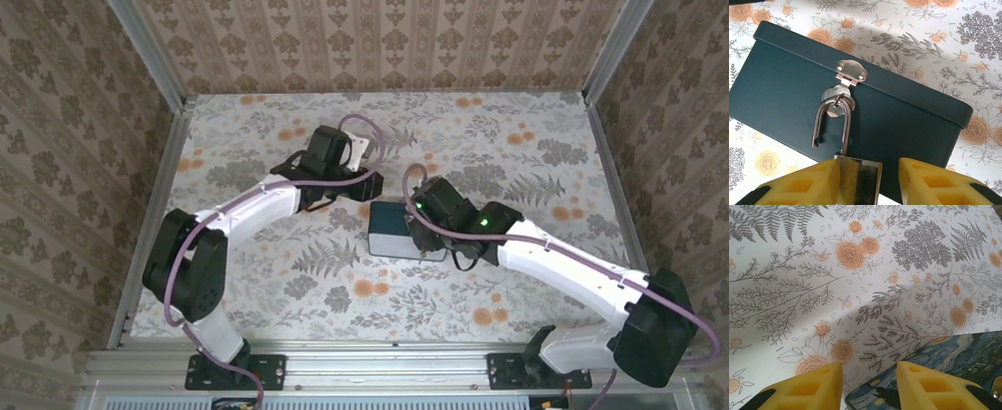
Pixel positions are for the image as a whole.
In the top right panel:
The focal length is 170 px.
Prompt: Answer this for the image: the hasp @ (850,72) closer to the camera than the padlock @ (857,177)? Format: JSON
Response: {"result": false}

Prompt: How far is the point at (768,129) beyond the point at (841,162) as seen from the camera? Report lengths in m. Format: JSON
Response: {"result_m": 0.022}

Prompt: The point at (881,79) vs the point at (783,179): is the first one nearer the camera? Format: JSON
Response: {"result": false}

Prompt: Which lies at the greater depth: the box @ (784,94) or the point at (956,92)? Format: JSON
Response: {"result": "point at (956,92)"}

Prompt: Which of the point at (979,179) and the point at (957,20) is at the greater distance from the camera? Format: JSON
Response: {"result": "point at (957,20)"}

Prompt: need distance the padlock @ (857,177) to the point at (841,162)
Report lengths in m. Format: JSON
Response: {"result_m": 0.012}

